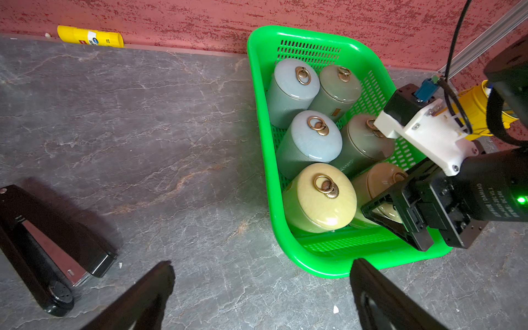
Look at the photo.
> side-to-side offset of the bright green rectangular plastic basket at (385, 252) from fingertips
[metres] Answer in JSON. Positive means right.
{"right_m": 0.140}
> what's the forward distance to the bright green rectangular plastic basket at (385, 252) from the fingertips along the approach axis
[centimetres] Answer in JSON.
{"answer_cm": 8.1}
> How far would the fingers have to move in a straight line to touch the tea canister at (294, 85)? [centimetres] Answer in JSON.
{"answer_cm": 25.7}
